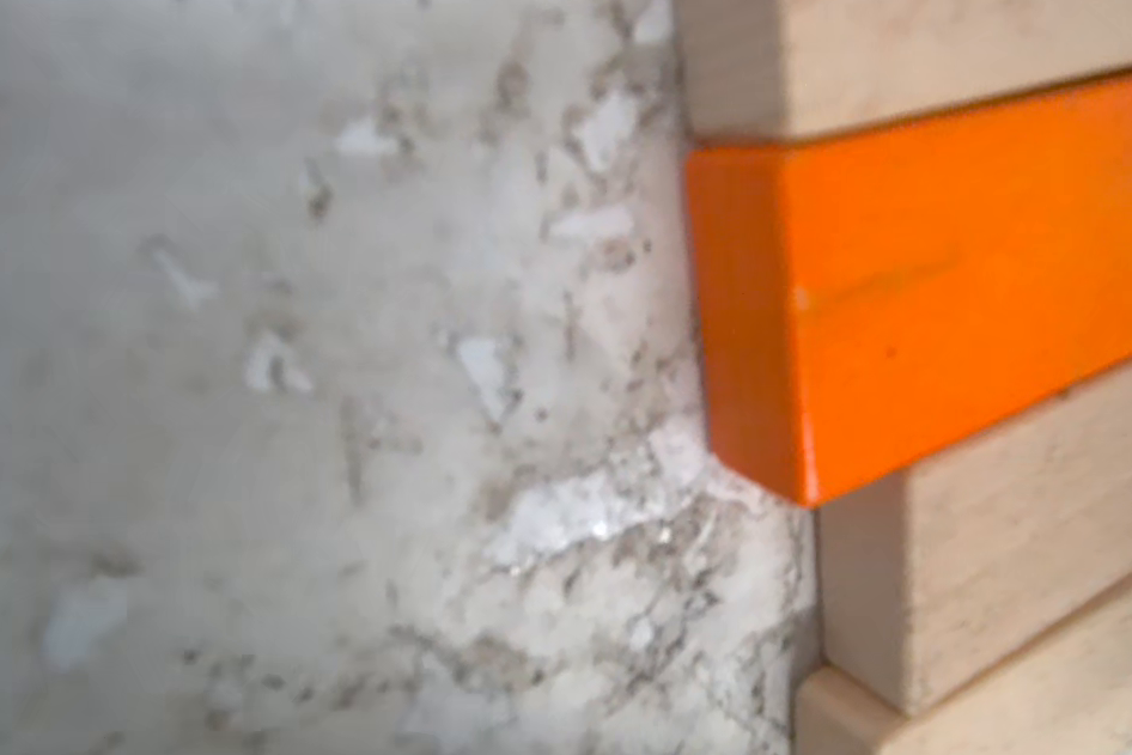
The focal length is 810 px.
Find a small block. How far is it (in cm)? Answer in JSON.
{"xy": [978, 546], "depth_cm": 8.7}
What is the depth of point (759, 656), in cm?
9.5
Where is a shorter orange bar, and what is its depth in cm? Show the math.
Pixel: (938, 266)
Opposite edges: (993, 105), (1044, 397)
Apparent size = sqrt((1044 - 993)**2 + (397 - 105)**2) = 296 px
Actual size ~ 2.9 cm
Distance = focal length * actual size / apparent size = 810 * 2.9 / 296 = 7.9 cm
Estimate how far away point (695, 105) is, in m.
0.068
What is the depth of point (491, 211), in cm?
6.3
